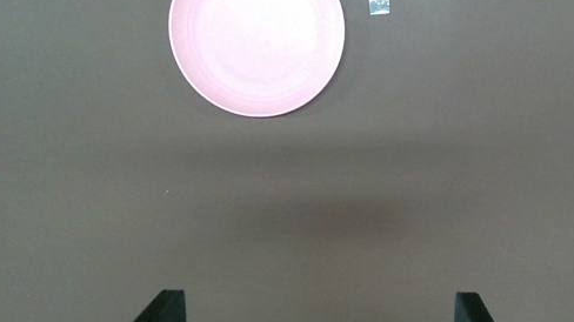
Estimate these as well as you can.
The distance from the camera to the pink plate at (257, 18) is 53.4 cm.
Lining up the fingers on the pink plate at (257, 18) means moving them 10.0 cm to the left and 16.0 cm up.
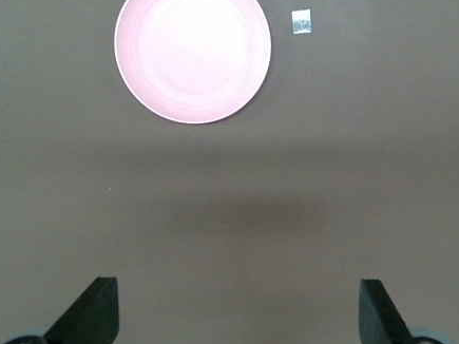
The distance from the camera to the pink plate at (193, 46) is 53.9 cm.
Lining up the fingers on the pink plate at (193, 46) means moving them 8.6 cm to the left and 14.3 cm up.
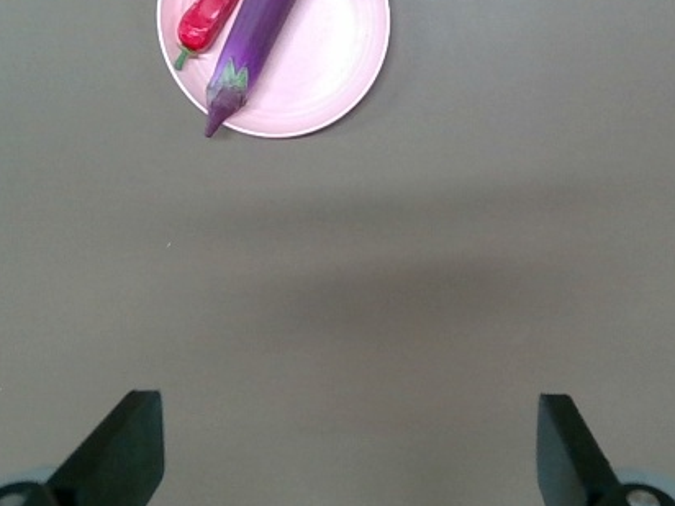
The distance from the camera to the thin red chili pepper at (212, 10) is 53.5 cm.
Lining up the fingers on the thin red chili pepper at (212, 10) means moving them 14.3 cm to the left and 16.0 cm up.
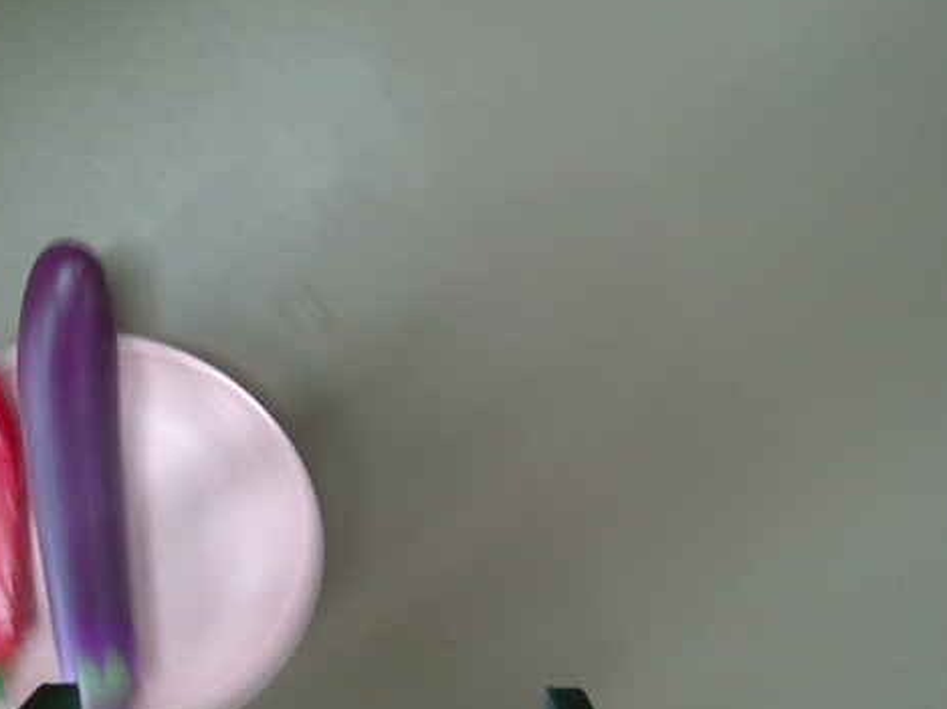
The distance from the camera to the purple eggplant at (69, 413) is 32.9 cm.
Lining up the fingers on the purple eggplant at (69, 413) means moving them 11.5 cm to the left and 4.5 cm up.
